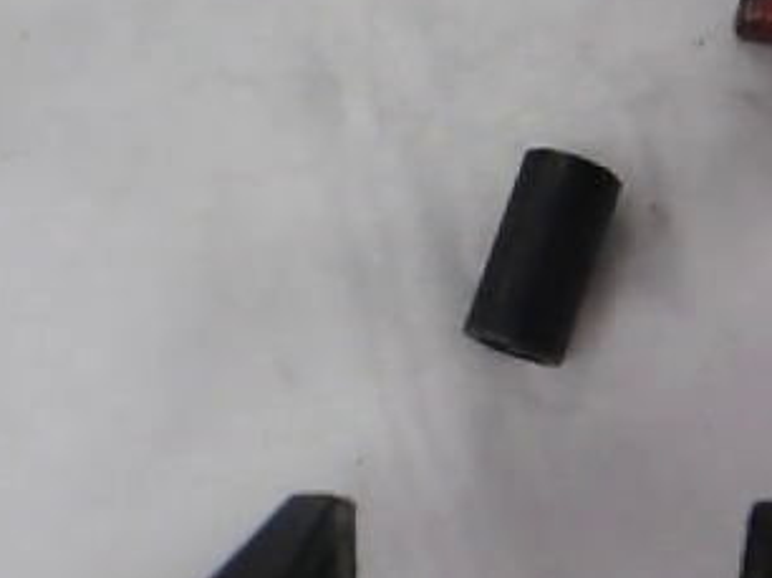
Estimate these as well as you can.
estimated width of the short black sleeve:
0.017 metres
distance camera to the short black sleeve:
0.203 metres
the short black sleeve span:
0.034 metres
